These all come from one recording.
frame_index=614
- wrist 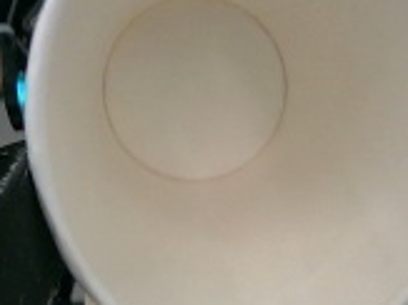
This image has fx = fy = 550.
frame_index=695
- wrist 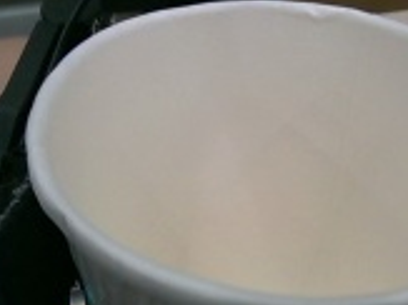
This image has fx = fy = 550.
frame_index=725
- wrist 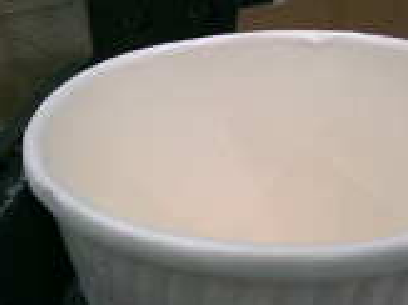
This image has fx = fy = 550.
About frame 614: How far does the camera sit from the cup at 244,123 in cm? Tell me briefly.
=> Close to 14.7 centimetres.
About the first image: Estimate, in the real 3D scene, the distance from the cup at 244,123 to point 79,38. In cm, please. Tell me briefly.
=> Best guess: 6.1 centimetres.
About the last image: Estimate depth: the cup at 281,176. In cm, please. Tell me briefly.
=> The cup at 281,176 sits about 10.9 centimetres away.
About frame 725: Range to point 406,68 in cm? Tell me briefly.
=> Close to 9.7 centimetres.
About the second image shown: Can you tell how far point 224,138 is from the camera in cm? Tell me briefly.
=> Around 10.4 centimetres.
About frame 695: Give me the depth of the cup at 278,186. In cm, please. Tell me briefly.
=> About 10.5 centimetres.
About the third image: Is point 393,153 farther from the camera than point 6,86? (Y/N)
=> N
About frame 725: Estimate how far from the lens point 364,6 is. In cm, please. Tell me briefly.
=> Somewhere near 192.7 centimetres.
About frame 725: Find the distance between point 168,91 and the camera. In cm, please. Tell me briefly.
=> I'd say 10.5 centimetres.
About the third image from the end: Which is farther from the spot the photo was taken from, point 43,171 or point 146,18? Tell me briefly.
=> The farther one is point 146,18.
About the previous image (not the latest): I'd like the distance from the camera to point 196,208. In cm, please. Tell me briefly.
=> It's roughly 10.3 centimetres from the lens.
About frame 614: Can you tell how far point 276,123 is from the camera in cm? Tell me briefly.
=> That's 14.6 centimetres.
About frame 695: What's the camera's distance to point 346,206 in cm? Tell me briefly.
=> 10.1 centimetres, roughly.
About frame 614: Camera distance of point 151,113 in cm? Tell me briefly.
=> About 14.2 centimetres from the camera.
